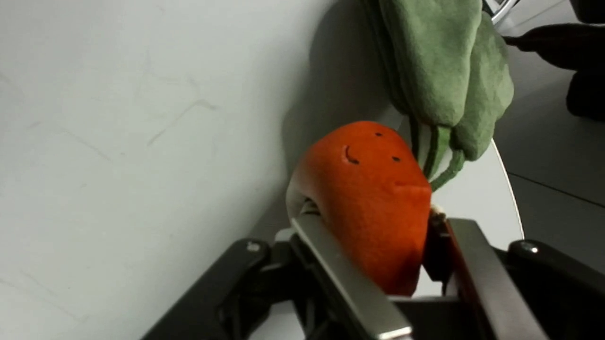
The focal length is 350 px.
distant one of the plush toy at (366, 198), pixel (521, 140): pixel (521, 140)
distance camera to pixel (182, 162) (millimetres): 187
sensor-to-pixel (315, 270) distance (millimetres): 99
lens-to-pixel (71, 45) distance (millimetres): 160
